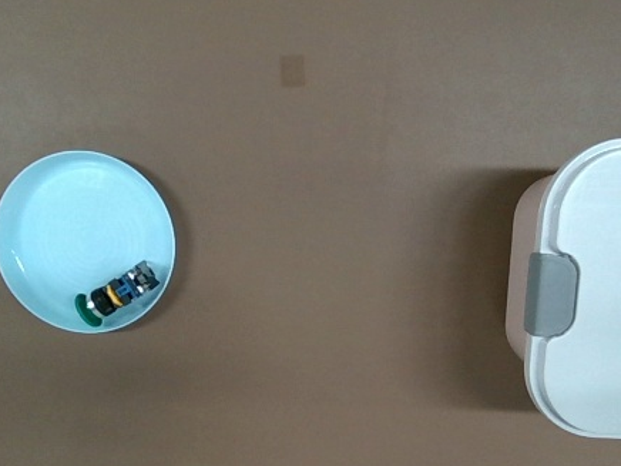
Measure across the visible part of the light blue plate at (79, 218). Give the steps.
Physical span: about 18.4 cm
Edge pixels: (84, 151), (84, 332)
Apparent span = 332 - 151 = 181 px
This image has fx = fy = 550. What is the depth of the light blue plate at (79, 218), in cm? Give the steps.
Depth = focal length * physical span / apparent span = 550 * 18.4 / 181 = 55.9 cm
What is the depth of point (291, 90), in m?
0.548
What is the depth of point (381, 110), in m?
0.550
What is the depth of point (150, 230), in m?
0.569
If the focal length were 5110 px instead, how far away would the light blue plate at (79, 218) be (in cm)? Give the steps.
Depth = focal length * physical span / apparent span = 5110 * 18.4 / 181 = 519.5 cm
